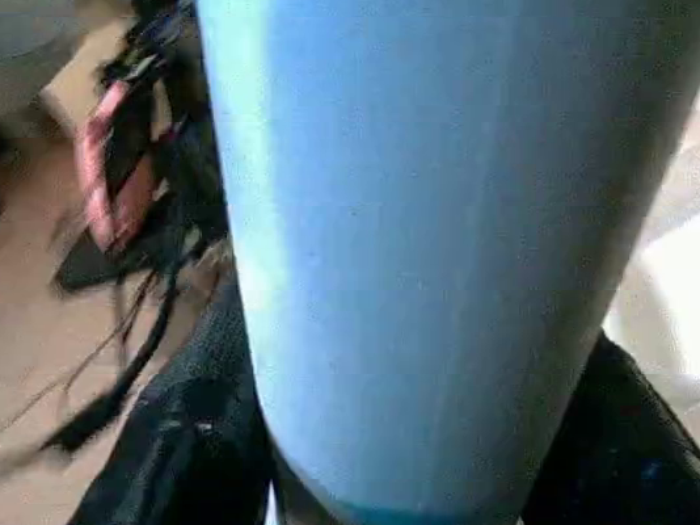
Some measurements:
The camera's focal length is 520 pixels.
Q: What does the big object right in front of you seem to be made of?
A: Smooth plastic or painted metal
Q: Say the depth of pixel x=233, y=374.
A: 70 mm.
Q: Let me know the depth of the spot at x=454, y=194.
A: 43 mm.
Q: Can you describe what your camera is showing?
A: A large pale blue-grey object fills the middle of the view, with dark shapes on either side of its lower end and a blurry cluster of black and pink items with cables at the left.
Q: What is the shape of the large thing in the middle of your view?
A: It is a long shape that narrows toward the bottom of the view, with a rounded lower end.
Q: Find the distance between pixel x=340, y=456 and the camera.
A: 63 mm.
